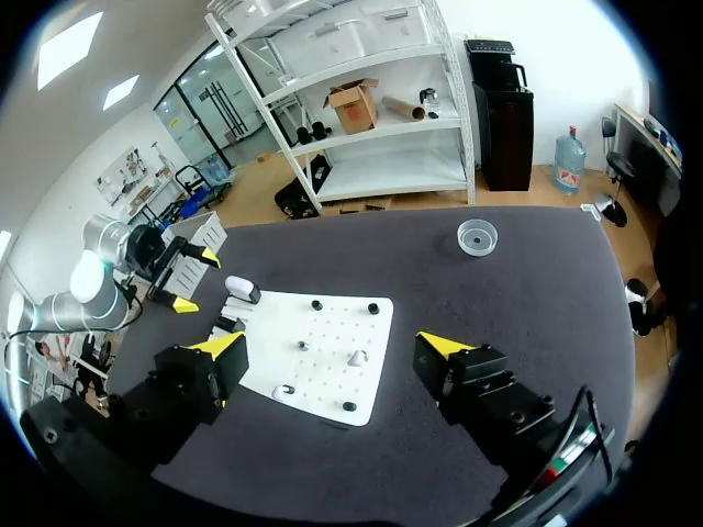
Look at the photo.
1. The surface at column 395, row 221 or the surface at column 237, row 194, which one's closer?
the surface at column 395, row 221
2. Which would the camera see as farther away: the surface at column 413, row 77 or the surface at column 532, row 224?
the surface at column 413, row 77
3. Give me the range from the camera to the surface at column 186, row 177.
roughly 133.7 inches
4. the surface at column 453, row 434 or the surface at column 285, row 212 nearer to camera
the surface at column 453, row 434
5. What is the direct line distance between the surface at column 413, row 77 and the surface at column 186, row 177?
roughly 156.0 inches
